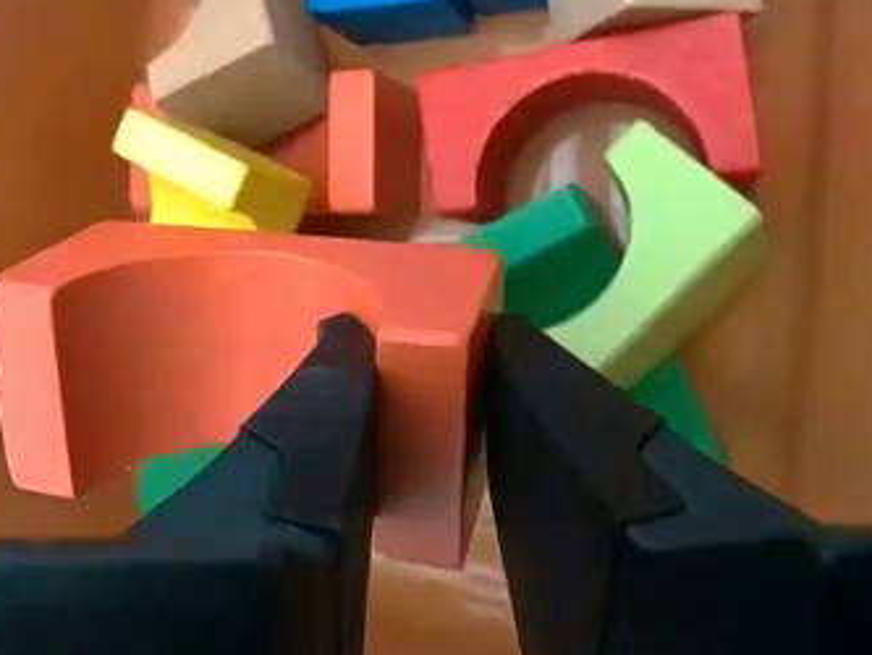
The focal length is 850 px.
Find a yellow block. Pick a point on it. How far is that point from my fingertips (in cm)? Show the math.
Where the fingertips would meet: pixel (426, 369), depth ≈ 11.0 cm
Yellow block: pixel (221, 187), depth ≈ 15.9 cm
Ahead = object depth - fingertip depth = 15.9 - 11.0 = 4.9 cm
Right of the fingertips ≈ -3.4 cm
Down from the fingertips ≈ -2.5 cm
Straight-line distance = √(ahead² + right² + down²) = √(4.9² + (-3.4)² + (-2.5)²) = 6.5 cm
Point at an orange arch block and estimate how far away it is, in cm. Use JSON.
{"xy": [150, 320], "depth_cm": 11.6}
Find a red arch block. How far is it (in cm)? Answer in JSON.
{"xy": [669, 69], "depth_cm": 15.3}
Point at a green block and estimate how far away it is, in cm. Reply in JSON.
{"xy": [553, 239], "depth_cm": 15.9}
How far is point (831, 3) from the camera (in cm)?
14.9
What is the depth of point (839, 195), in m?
0.13
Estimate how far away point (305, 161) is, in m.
0.19
